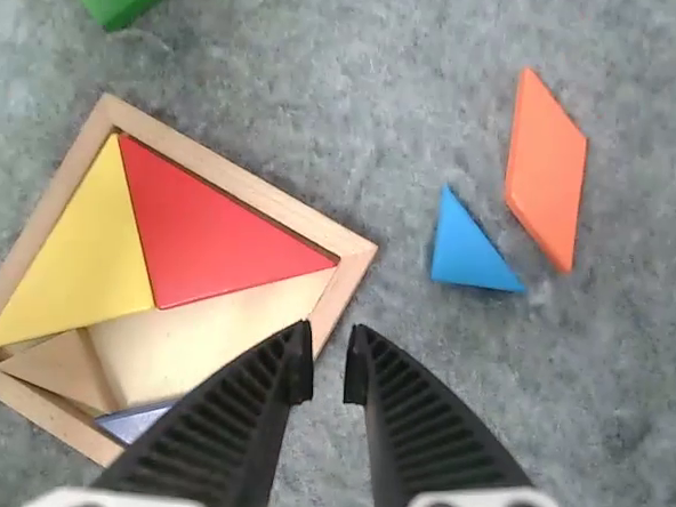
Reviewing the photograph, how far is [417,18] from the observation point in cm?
19.9

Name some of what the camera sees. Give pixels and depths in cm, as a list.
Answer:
- orange parallelogram (548,166): 18.2 cm
- light blue triangle (468,252): 18.3 cm

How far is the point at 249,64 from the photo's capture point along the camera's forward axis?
0.203m

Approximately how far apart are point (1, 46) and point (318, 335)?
0.175 metres

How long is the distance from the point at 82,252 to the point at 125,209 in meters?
0.022

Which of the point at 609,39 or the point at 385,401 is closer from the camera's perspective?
the point at 385,401

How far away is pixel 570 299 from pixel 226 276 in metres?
0.126

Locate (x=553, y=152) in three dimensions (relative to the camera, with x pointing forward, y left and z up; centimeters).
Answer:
(18.2, -7.6, 3.6)

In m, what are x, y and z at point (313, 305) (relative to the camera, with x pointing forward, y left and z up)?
(0.192, 0.009, -0.019)

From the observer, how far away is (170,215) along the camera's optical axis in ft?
0.626

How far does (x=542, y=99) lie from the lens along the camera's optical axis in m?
0.183

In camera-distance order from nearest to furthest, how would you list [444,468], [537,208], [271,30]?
1. [444,468]
2. [537,208]
3. [271,30]

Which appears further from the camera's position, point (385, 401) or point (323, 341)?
point (323, 341)

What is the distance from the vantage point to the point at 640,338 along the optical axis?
18.5cm

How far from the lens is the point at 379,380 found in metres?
0.110

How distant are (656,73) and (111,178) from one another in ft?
0.674

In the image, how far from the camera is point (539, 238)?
0.596 feet

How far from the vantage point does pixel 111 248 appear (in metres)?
0.191
